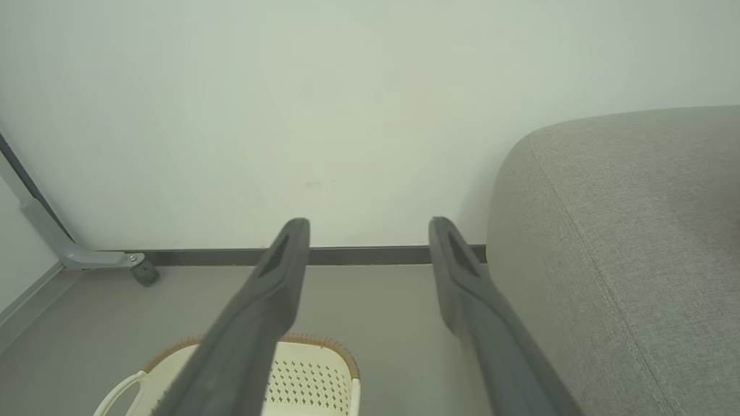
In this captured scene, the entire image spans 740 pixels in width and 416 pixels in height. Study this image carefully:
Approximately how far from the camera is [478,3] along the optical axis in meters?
0.469

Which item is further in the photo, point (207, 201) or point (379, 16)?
point (207, 201)

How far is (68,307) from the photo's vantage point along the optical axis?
82.0cm

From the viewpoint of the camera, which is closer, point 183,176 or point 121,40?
point 121,40

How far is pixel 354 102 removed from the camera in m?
0.582

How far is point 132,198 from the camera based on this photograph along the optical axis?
791mm

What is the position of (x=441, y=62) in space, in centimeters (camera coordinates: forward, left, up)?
(52.1, -10.5, 21.2)

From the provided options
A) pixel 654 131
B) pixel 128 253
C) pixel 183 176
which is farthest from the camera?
pixel 128 253

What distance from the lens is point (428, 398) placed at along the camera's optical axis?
0.526 metres

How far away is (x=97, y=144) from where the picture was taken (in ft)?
2.366

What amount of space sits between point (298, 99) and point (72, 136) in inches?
19.28

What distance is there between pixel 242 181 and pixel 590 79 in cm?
61.4

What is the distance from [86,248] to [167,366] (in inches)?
24.80

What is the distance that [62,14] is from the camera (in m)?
0.580

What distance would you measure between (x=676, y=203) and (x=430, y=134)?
36.9cm

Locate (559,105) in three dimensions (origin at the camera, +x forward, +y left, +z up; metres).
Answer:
(0.521, -0.281, 0.152)

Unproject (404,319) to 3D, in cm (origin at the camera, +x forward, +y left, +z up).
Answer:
(65.3, -6.6, -20.5)

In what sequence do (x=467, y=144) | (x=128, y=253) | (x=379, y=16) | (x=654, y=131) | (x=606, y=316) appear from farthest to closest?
(x=128, y=253) > (x=467, y=144) > (x=379, y=16) > (x=654, y=131) > (x=606, y=316)

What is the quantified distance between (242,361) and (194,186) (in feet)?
2.476

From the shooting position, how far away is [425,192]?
25.86 inches

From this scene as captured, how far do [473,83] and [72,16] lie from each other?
64.7 cm

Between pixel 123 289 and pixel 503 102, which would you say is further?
pixel 123 289

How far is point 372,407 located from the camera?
52.9 centimetres
